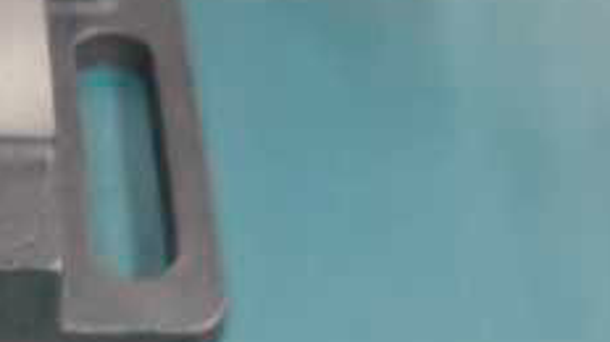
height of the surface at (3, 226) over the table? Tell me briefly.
It's 1.2 inches up.
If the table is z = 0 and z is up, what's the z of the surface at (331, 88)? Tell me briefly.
It's 0.0 inches up.
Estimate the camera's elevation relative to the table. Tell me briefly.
It's 10.4 inches up.
